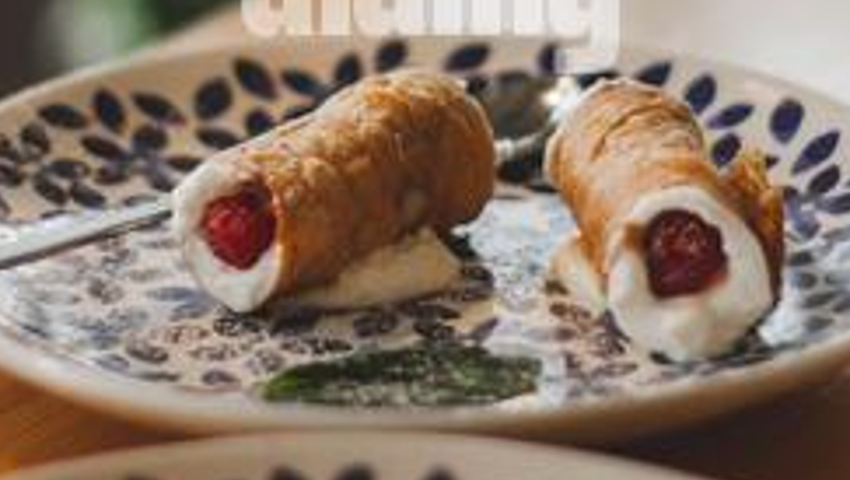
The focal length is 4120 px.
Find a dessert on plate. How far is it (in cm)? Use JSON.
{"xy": [341, 197], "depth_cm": 93.8}
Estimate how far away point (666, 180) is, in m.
0.92
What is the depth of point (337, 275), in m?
0.94
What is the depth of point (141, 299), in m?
0.94
